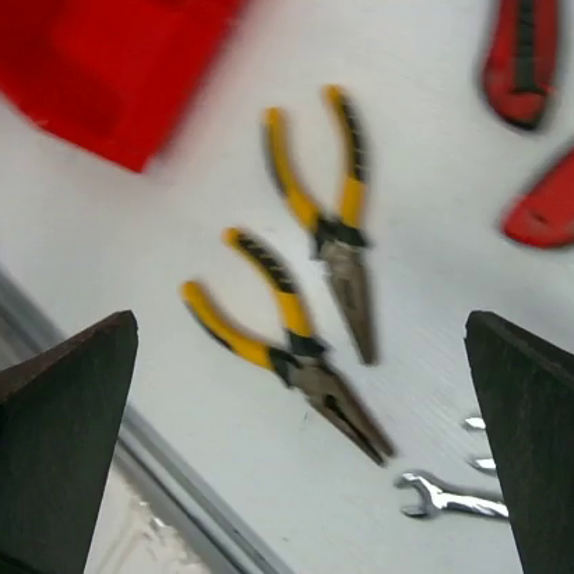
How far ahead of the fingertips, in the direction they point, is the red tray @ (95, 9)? 323 mm.
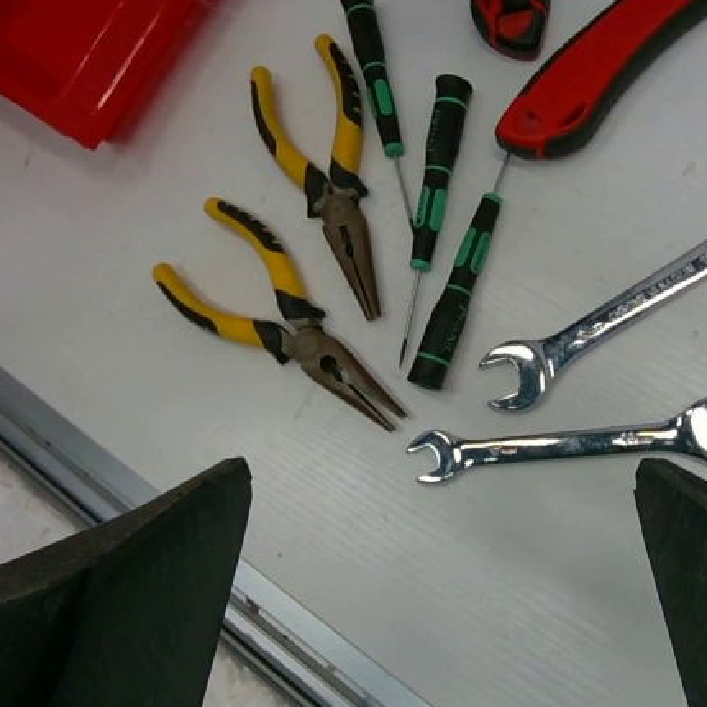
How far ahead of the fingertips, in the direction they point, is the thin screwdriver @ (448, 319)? 136 mm.
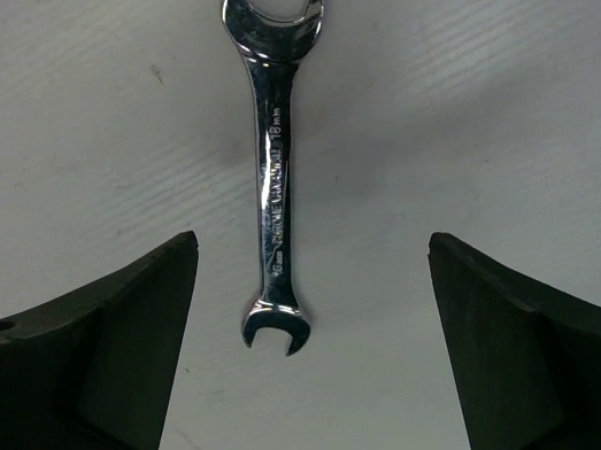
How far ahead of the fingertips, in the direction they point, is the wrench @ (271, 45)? 56 mm.
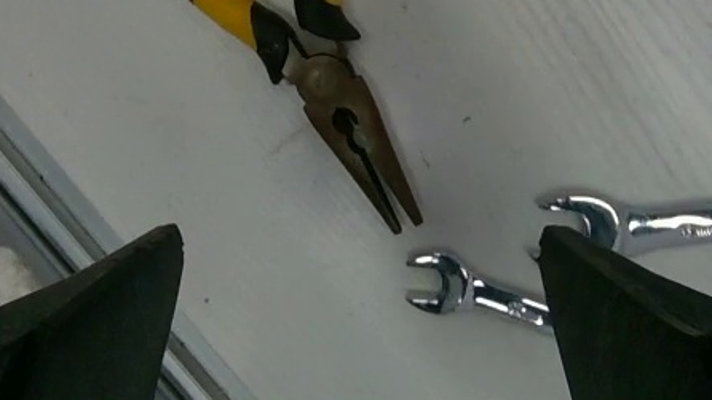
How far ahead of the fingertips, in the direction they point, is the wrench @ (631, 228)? 40 mm.
